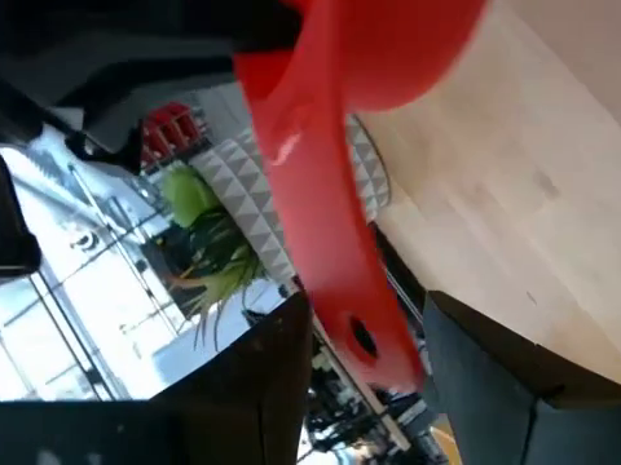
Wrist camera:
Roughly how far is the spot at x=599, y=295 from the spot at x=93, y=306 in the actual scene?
3.412 metres.

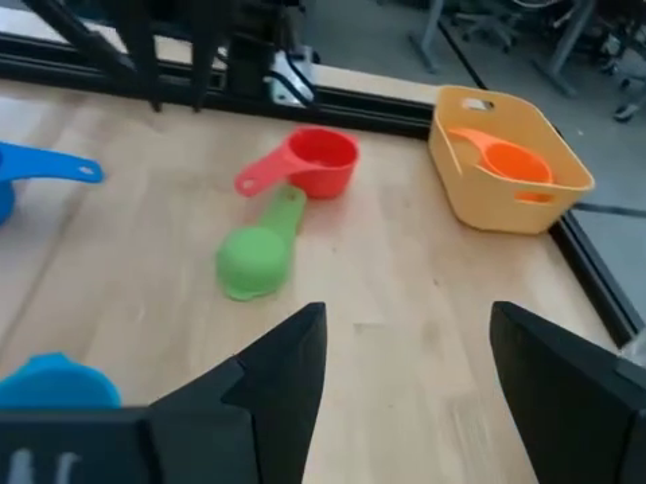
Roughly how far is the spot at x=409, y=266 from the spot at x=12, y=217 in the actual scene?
0.337 metres.

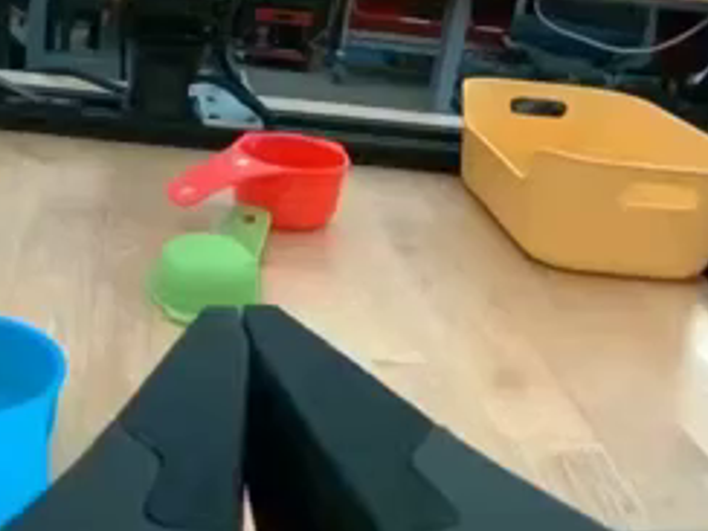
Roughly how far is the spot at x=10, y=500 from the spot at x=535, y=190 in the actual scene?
0.419 metres.

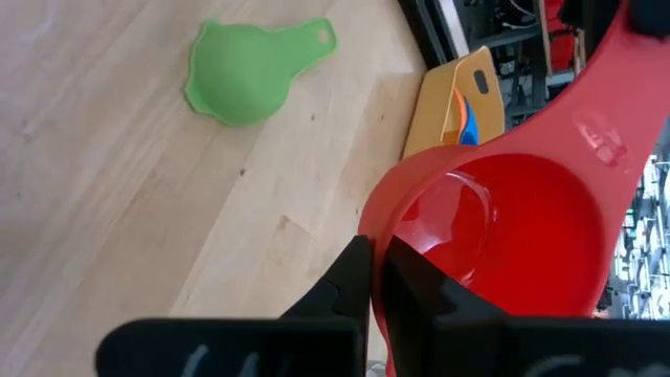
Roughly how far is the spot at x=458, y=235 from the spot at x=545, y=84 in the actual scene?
3.875 metres.

